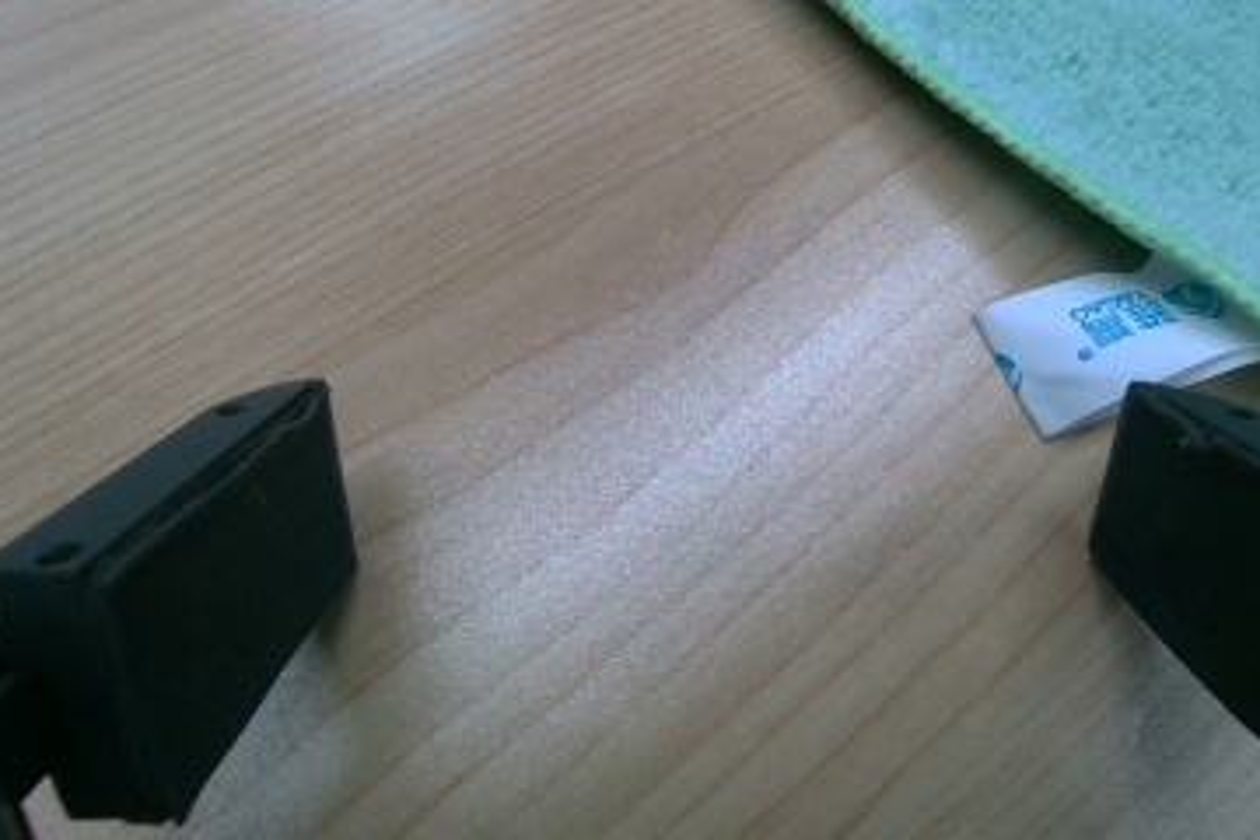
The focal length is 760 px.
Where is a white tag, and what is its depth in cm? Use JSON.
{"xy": [1100, 330], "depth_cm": 10.4}
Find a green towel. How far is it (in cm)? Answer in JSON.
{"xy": [1216, 113], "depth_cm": 12.0}
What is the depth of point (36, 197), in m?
0.115
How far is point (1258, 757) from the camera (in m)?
0.088
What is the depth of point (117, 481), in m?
0.062
